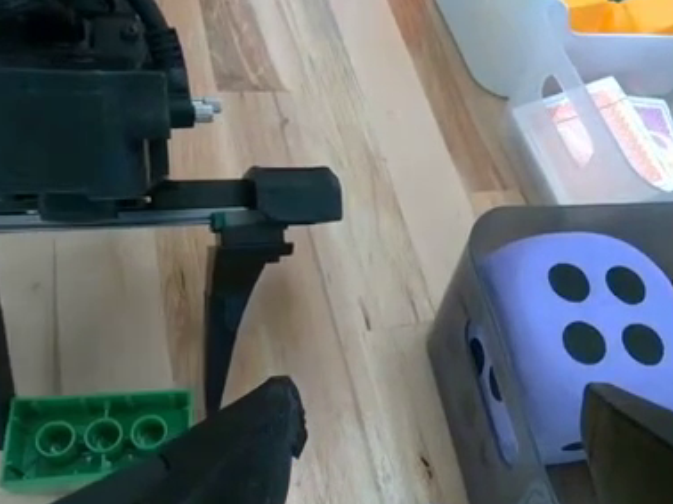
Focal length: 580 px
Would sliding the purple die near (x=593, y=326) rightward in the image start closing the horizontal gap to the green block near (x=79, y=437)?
no
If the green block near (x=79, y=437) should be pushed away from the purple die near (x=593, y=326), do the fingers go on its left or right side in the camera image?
right
